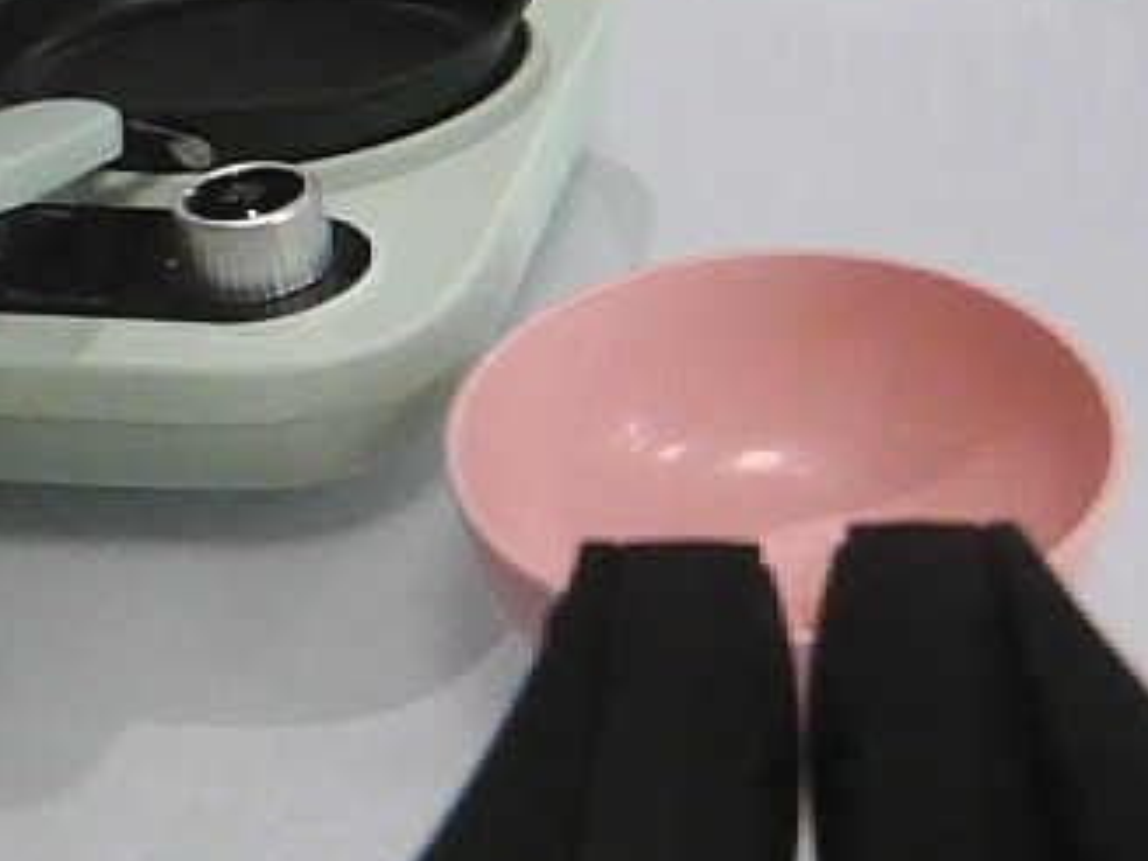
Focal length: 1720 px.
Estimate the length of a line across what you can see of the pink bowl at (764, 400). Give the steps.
True size: about 13.0 cm
Edges: (449, 446), (1118, 446)
Size in the image = 1118 - 449 = 669 px
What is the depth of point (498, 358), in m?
0.356
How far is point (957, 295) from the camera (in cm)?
38.7
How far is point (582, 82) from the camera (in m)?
0.506
